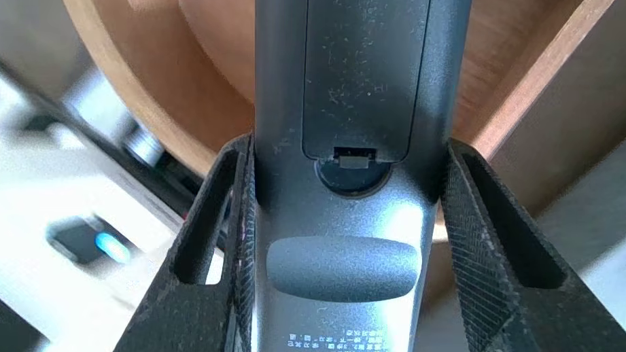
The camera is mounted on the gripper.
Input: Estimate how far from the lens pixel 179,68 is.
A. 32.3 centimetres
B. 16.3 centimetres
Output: A
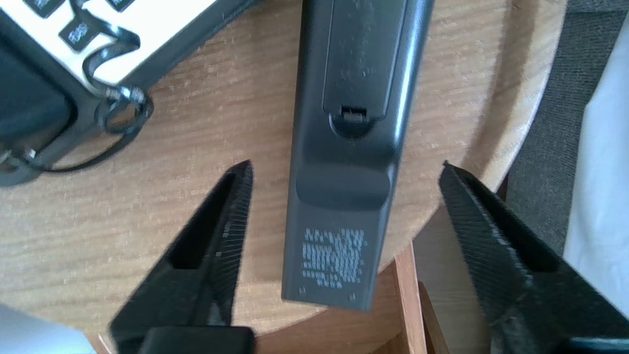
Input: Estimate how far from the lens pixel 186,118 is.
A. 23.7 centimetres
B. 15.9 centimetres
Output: B
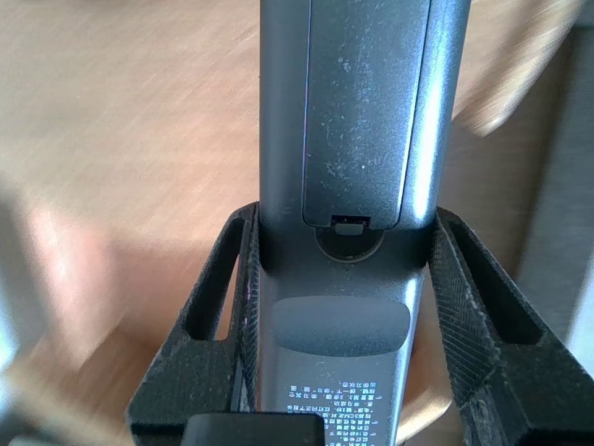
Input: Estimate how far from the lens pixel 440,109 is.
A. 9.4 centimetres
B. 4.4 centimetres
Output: A
